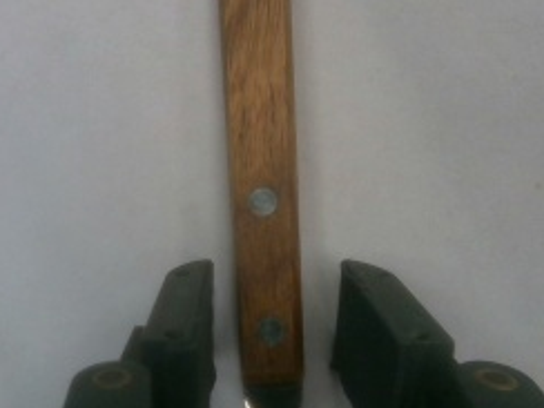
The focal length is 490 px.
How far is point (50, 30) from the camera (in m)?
0.120
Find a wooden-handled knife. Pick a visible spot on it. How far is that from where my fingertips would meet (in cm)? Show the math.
Where the fingertips would meet: at (271, 293), depth ~ 11.2 cm
Wooden-handled knife: at (259, 175), depth ~ 10.3 cm
Ahead = object depth - fingertip depth = 10.3 - 11.2 = -0.9 cm
Right of the fingertips ~ -0.3 cm
Down from the fingertips ~ -2.6 cm
Distance = sqrt(ahead**2 + right**2 + down**2) = sqrt((-0.9)**2 + (-0.3)**2 + (-2.6)**2) = 2.8 cm
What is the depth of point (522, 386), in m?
0.065
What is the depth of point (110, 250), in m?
0.117
